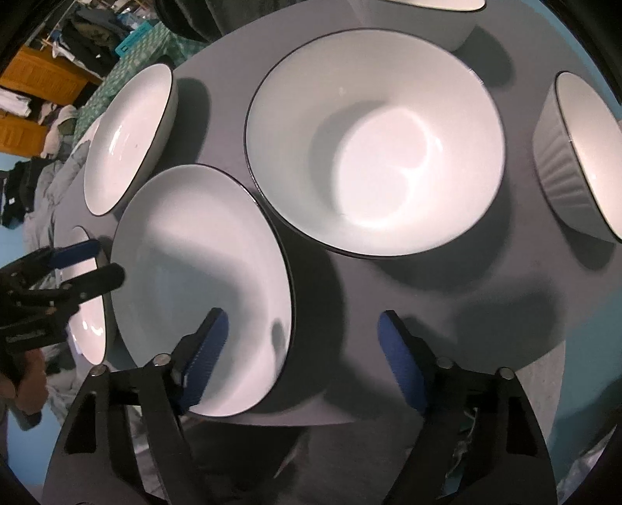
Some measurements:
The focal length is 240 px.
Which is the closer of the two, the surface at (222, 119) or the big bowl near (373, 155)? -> big bowl near (373, 155)
